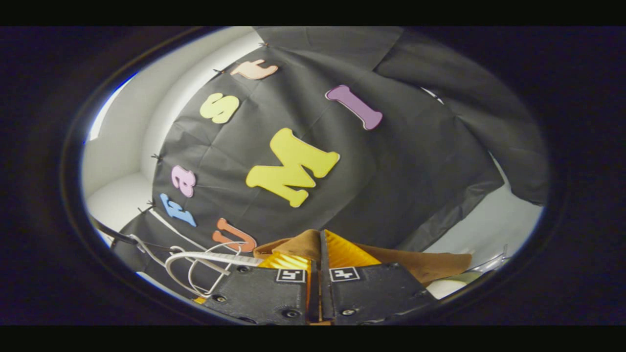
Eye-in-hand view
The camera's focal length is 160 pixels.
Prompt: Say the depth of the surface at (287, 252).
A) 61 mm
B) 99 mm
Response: B) 99 mm

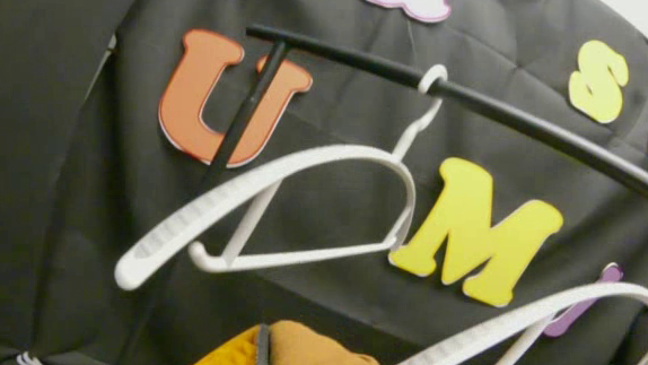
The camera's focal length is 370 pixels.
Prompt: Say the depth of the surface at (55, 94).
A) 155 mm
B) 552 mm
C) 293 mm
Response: B) 552 mm

